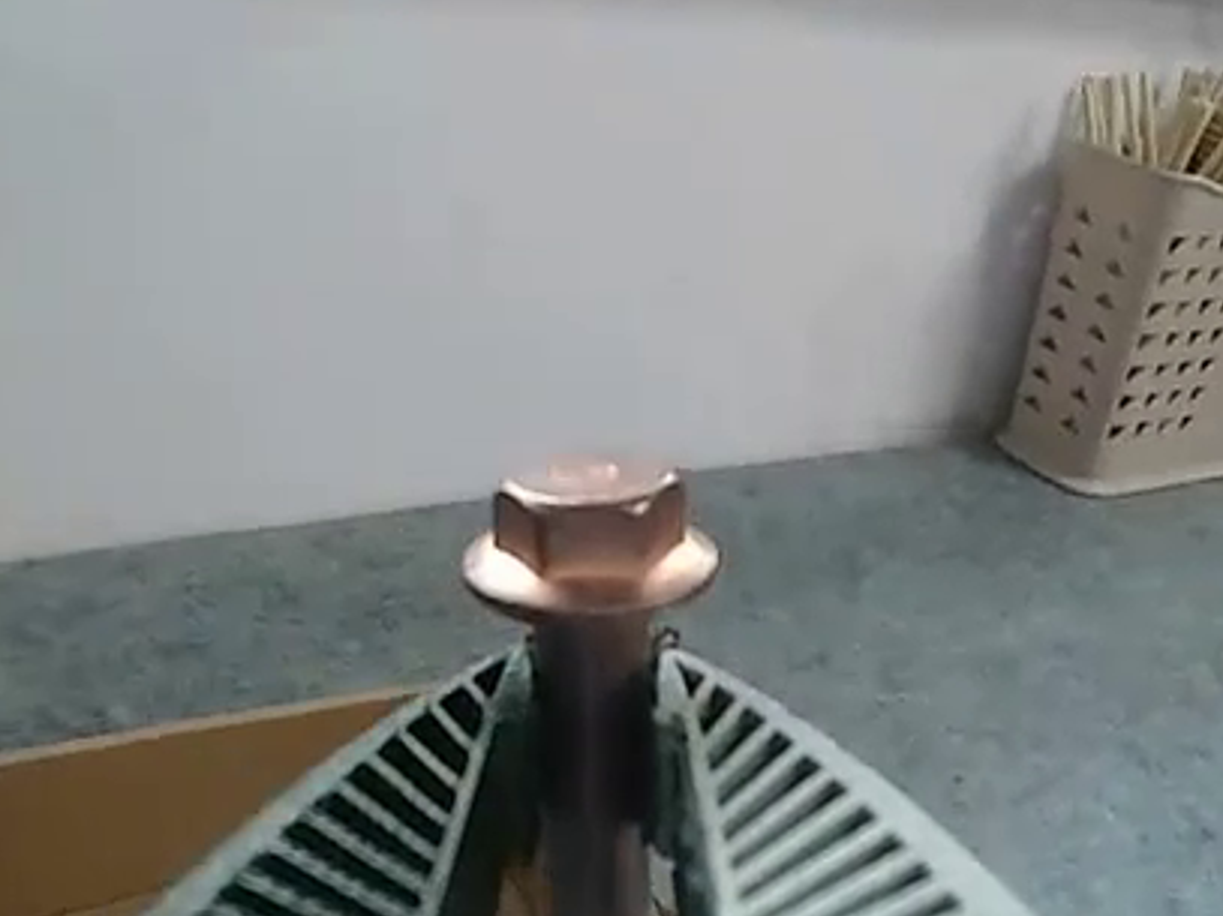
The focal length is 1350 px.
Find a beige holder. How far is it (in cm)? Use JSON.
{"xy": [1179, 298], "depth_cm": 63.2}
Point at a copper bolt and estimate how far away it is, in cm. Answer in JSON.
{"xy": [593, 545], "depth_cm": 11.7}
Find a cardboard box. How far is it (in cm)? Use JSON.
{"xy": [4, 866], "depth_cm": 34.2}
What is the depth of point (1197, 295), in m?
0.636
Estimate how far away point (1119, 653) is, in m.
0.540
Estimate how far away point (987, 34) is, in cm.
60.5
